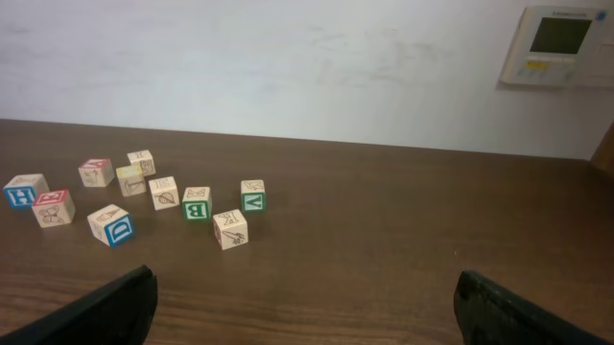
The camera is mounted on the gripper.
Q1. Could you estimate how far the pale block at <228, 220> is from the fingertips of the gripper?
A1. 26.2 centimetres.

Q2. Which way is the bird block at <109, 220> from the fingertips, left or right, and how far?
A2. Left: 21.0 centimetres.

Q3. Along the line the hand is pointing, how far ahead of the fingertips does the bird block at <109, 220> lie?
A3. 20.7 centimetres.

